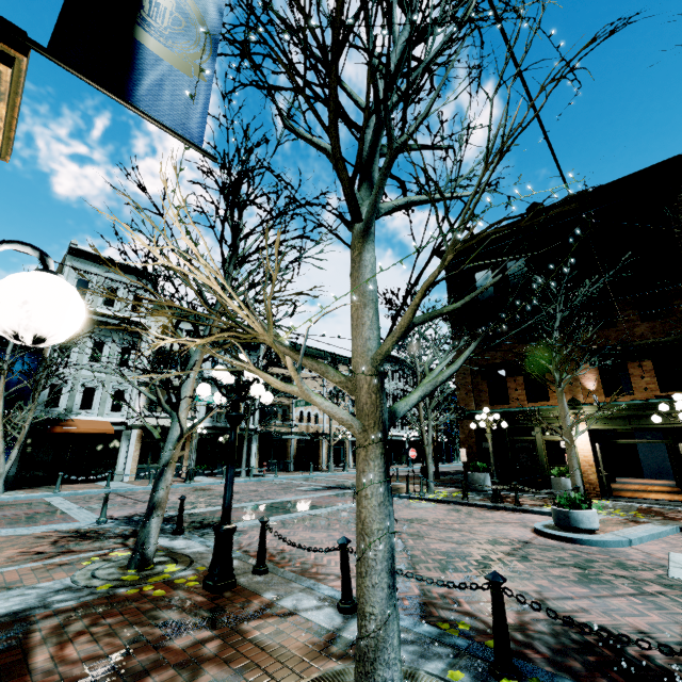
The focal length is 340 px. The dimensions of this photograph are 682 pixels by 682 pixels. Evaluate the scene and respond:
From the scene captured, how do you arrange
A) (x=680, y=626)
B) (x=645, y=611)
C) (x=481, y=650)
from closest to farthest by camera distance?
(x=481, y=650), (x=680, y=626), (x=645, y=611)

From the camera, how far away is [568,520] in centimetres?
876

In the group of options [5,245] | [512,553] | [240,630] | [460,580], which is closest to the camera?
[5,245]

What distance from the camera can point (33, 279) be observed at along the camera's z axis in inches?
52.5

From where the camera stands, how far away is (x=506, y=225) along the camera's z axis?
19.0 meters

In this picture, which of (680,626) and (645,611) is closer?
(680,626)

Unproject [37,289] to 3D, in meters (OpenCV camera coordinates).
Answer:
(-1.18, -0.20, 1.32)

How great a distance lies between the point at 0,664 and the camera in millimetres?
3432

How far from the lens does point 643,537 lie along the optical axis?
8.42m

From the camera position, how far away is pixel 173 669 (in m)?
3.36

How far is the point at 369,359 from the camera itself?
310 cm

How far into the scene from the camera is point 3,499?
1412 cm

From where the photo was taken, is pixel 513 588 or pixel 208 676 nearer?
pixel 208 676

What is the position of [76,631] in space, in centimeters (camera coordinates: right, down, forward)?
(-315, 345, 405)

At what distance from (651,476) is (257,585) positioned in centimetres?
3031

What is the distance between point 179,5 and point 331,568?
787cm

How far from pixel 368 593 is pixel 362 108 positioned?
17.1 feet

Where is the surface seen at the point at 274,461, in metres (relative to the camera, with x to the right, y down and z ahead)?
(-5.80, 10.53, 29.69)

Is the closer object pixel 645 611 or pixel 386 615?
pixel 386 615

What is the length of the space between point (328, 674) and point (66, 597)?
13.7ft

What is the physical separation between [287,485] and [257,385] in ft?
55.3

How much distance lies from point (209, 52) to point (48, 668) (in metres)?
5.69

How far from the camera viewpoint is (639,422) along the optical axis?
1400 centimetres
